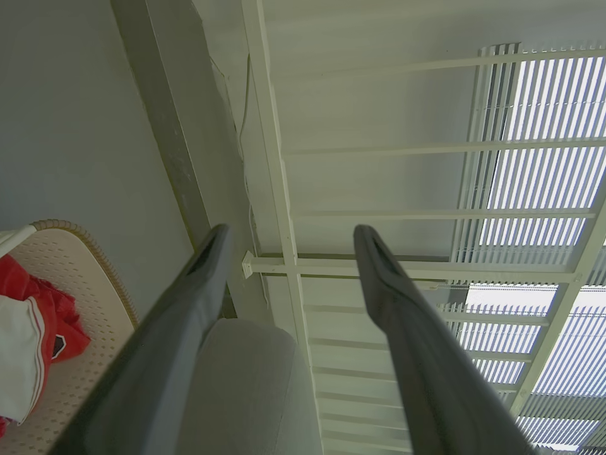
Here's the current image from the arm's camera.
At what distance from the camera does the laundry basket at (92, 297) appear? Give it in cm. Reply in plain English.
The laundry basket at (92, 297) sits 41.6 centimeters from the camera.
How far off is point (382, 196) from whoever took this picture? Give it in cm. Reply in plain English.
The distance between the lens and point (382, 196) is 110.4 centimeters.
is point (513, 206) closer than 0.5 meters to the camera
no
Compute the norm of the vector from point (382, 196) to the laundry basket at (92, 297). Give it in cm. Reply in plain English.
Measured point to point, point (382, 196) and the laundry basket at (92, 297) are 91.9 centimeters apart.
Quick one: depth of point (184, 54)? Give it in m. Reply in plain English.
Point (184, 54) has a depth from the camera of 0.677 meters.
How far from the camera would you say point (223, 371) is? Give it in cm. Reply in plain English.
From where the picture was taken, point (223, 371) is about 64.9 centimeters away.
